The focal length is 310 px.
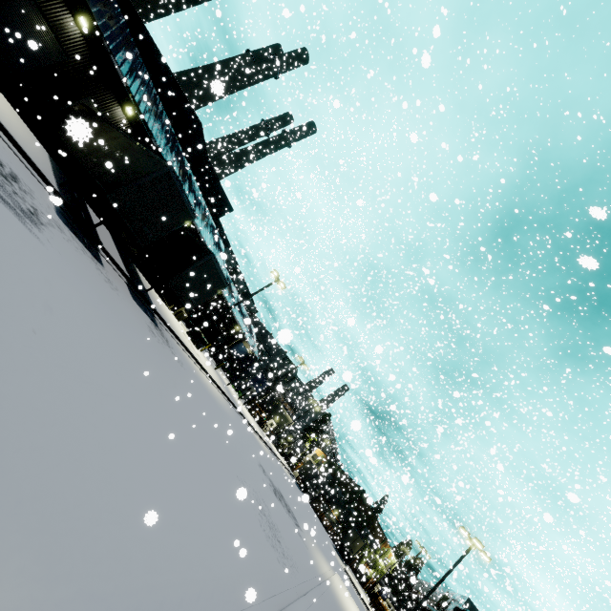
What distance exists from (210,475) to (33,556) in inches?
298

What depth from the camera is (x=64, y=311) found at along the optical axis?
6910 millimetres

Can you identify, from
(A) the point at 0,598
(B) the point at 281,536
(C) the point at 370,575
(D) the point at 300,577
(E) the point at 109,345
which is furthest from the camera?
(C) the point at 370,575

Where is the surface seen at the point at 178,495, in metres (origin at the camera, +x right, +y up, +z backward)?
(-2.83, -4.21, -6.78)

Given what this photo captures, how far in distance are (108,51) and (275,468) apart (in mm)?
36753

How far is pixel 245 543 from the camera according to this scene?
29.9 feet

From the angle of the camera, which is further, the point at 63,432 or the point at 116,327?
the point at 116,327

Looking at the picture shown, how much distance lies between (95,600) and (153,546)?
5.43 feet

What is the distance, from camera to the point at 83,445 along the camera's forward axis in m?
4.68

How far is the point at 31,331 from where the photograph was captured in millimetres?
5223

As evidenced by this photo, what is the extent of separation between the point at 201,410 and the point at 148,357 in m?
4.70

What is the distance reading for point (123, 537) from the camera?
4.29 metres

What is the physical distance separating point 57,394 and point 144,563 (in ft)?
9.33

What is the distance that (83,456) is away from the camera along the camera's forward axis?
4527 millimetres

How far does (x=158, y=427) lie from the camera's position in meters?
8.09

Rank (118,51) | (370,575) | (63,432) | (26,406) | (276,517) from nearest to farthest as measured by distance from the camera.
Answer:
1. (26,406)
2. (63,432)
3. (276,517)
4. (118,51)
5. (370,575)

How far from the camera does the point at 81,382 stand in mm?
5777

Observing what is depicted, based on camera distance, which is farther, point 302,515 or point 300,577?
point 302,515

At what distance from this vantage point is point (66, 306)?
7.16 m

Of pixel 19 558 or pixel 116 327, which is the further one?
pixel 116 327

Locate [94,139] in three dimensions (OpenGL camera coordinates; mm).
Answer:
(-11048, 8654, -15961)

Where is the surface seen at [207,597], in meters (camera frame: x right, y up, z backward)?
(-1.74, -5.19, -5.43)

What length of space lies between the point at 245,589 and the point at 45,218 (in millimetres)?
11963
